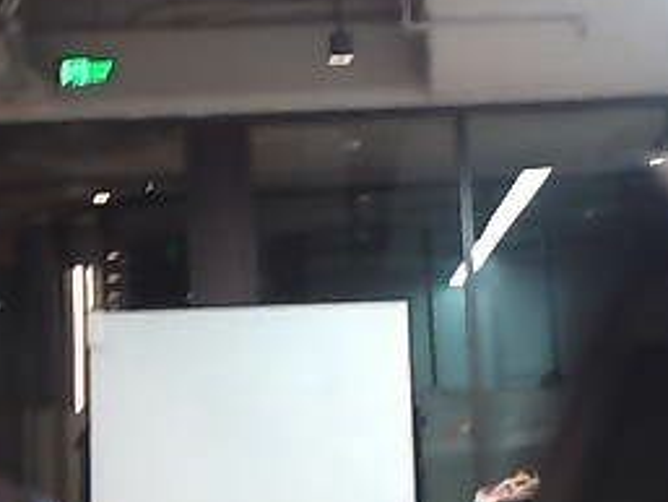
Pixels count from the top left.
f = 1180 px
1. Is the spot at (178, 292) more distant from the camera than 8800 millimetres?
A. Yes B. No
B. No
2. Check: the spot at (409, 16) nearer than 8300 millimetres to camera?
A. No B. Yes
B. Yes
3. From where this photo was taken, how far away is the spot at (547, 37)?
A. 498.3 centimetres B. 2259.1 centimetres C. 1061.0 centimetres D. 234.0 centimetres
A. 498.3 centimetres
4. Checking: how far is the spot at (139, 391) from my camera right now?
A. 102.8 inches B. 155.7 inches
B. 155.7 inches
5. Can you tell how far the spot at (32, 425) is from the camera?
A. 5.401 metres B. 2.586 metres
A. 5.401 metres
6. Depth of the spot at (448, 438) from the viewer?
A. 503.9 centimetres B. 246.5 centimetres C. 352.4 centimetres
A. 503.9 centimetres
